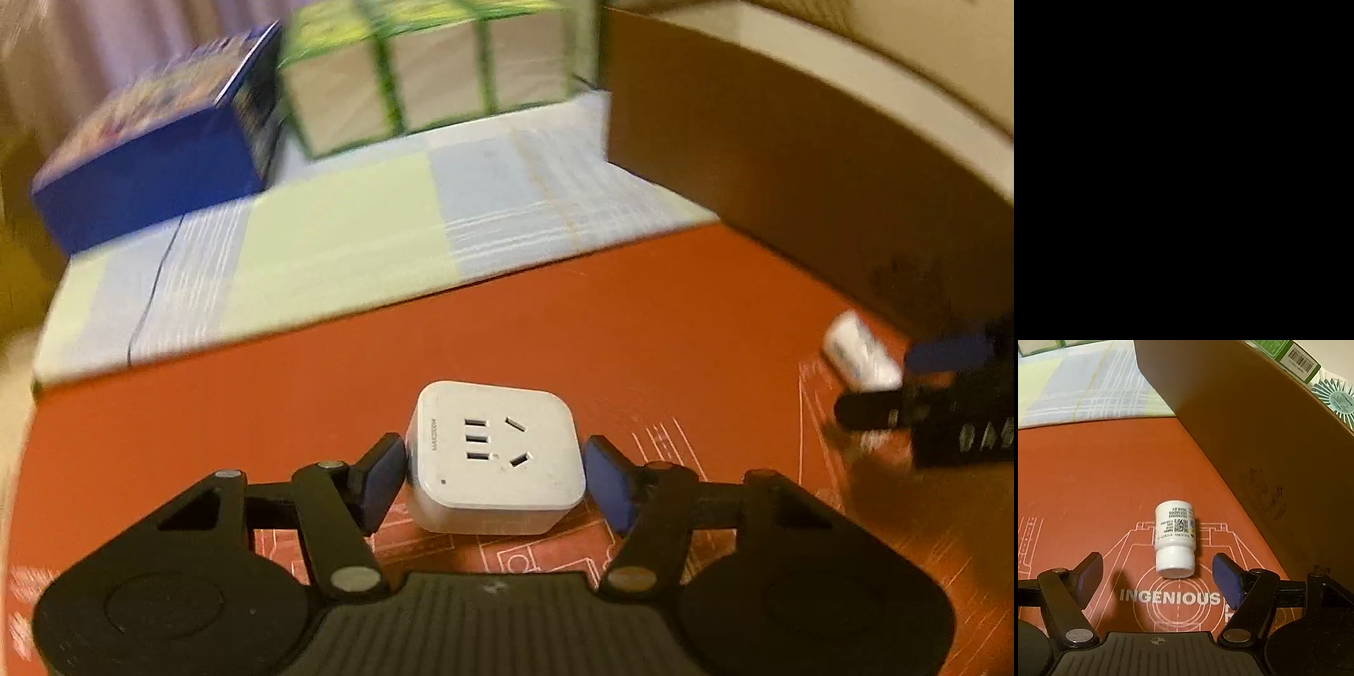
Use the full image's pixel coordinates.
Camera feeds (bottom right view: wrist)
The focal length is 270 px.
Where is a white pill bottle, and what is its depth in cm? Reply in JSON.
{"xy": [1175, 540], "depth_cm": 16.5}
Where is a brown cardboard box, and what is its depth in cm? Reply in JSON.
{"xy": [1266, 447], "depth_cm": 13.7}
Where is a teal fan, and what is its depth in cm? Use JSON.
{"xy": [1342, 403], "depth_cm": 17.5}
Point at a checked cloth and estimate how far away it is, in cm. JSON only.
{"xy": [1044, 400], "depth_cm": 29.9}
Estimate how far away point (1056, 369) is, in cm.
33.7
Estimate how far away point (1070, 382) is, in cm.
31.3
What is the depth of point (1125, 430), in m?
0.258
